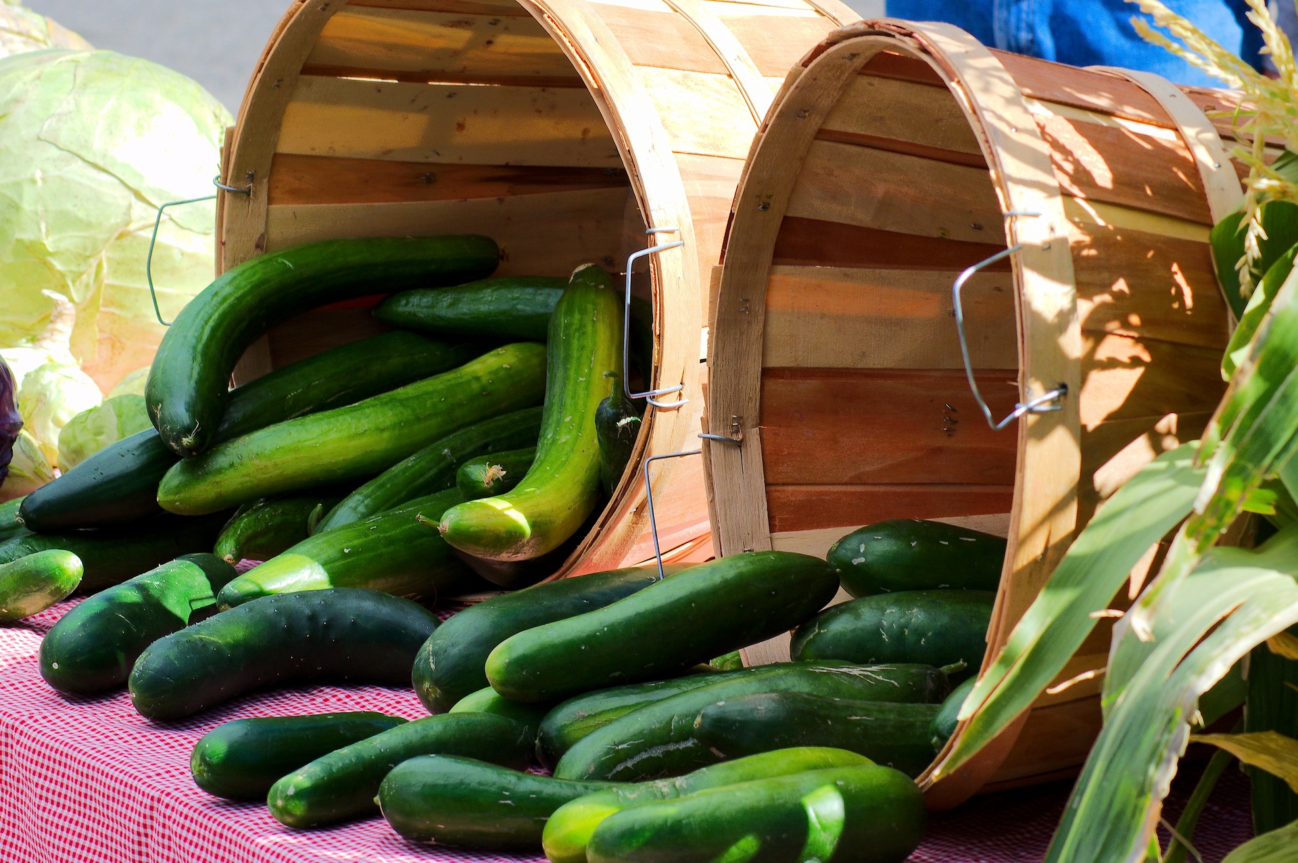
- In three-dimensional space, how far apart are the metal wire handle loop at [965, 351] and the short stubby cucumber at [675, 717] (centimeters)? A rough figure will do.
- 28 centimeters
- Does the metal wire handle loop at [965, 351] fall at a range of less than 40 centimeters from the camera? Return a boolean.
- false
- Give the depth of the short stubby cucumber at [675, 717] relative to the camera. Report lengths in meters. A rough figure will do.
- 1.05 meters
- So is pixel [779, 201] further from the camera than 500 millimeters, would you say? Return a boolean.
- true
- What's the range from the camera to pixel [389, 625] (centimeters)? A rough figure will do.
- 131 centimeters
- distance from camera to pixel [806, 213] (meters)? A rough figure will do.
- 1.29 meters
